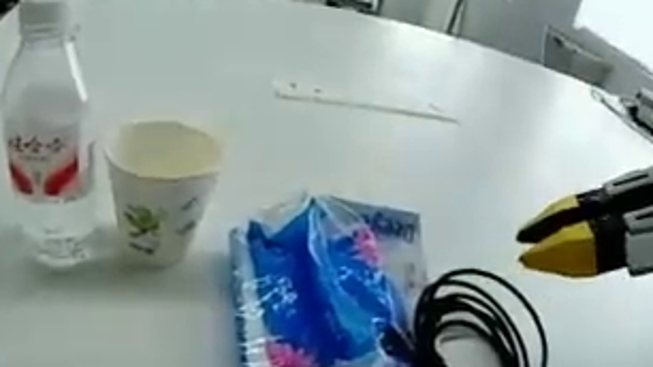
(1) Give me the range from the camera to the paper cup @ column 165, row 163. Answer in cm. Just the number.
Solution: 29.8
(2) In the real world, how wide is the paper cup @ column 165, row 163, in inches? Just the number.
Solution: 2.3
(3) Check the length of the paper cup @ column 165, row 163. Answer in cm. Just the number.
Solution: 9.4
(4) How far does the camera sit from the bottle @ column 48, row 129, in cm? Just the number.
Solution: 21.5
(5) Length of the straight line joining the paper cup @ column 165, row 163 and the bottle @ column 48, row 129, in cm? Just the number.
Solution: 9.6
